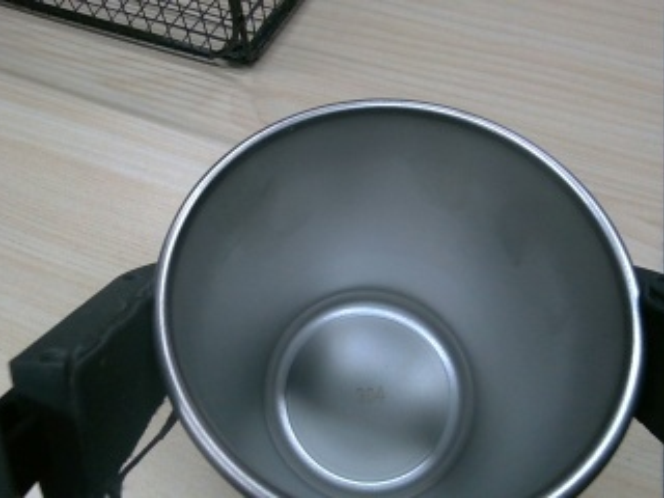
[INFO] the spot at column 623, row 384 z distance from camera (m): 0.07
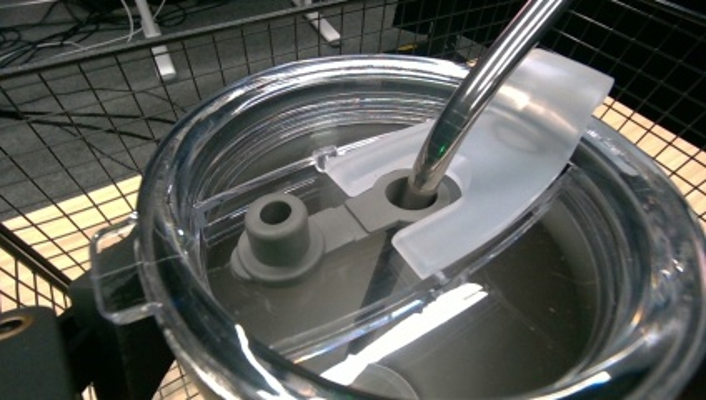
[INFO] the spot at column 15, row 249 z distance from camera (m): 0.16
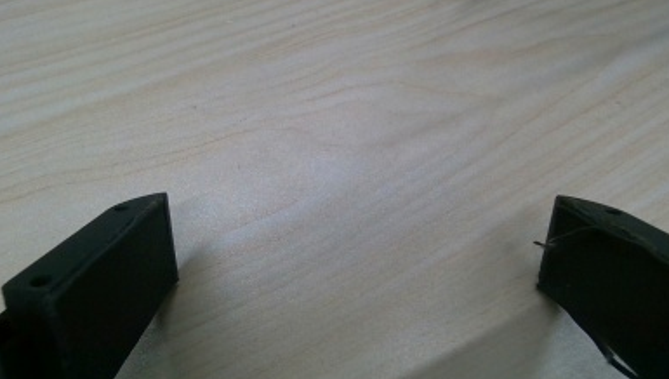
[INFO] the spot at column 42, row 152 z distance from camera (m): 0.11
